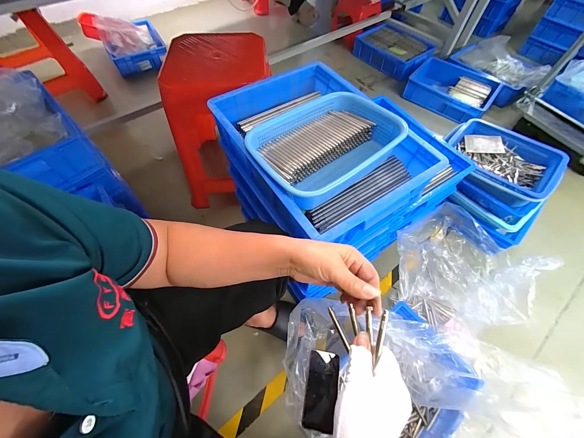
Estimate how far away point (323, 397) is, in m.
0.588
